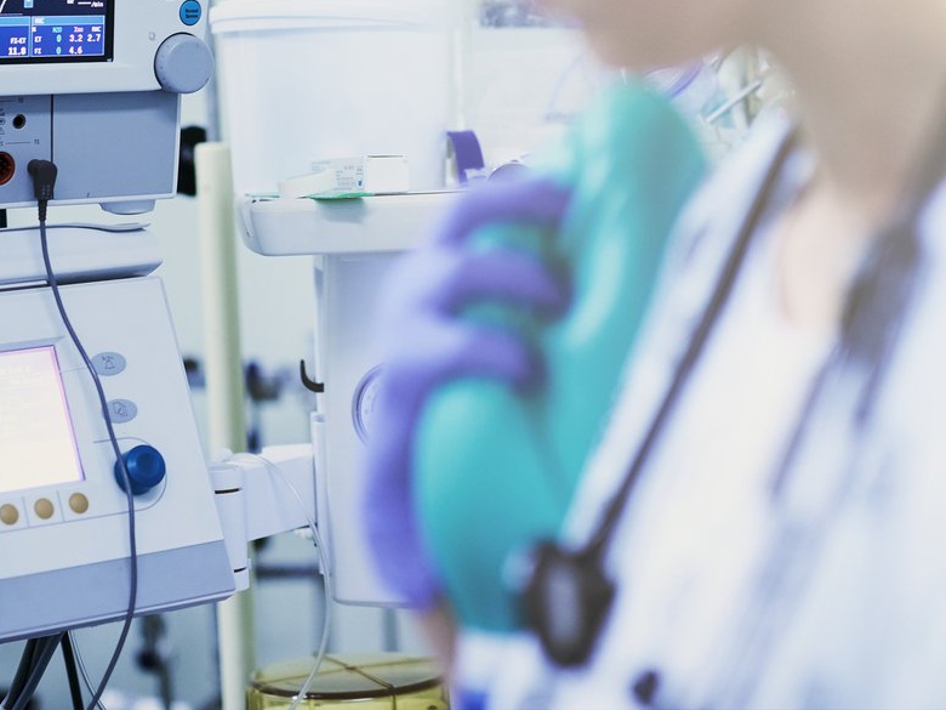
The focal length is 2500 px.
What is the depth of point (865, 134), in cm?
103.8
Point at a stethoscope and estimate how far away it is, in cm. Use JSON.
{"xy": [856, 350], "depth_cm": 101.1}
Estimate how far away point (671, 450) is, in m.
1.049
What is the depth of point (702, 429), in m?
1.044
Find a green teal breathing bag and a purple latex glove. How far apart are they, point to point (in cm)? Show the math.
Green teal breathing bag: at (586, 356), depth: about 107.3 cm
Purple latex glove: at (448, 352), depth: about 107.6 cm
Offset in the image plane: about 5.9 cm
Depth offset = 107.6 - 107.3 = 0.3 cm
Total distance = sqrt(offset in the image plane^2 + depth offset^2) = sqrt(5.9^2 + 0.3^2) = 5.9 cm
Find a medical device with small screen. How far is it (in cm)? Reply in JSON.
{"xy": [24, 469], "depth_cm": 183.2}
